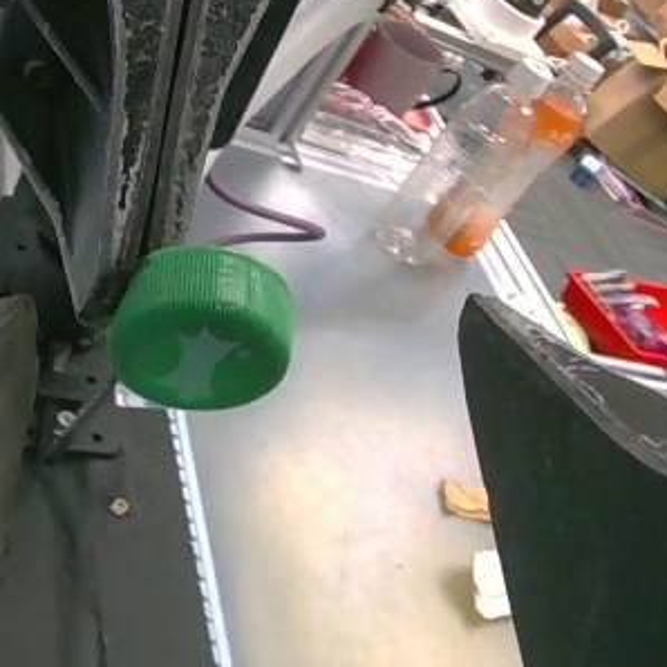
If you rotated the image a half turn, which side of the white cap @ (531,77) would the green cap @ (198,336) be on, right or left?
Answer: right
Which side edge, right or left, would the green cap @ (198,336) leave the frame through if it took the longest horizontal path out?
Answer: right
Which would a tape measure from the camera show a bigger reading for, the green cap @ (198,336) or the white cap @ (531,77)?
Answer: the white cap
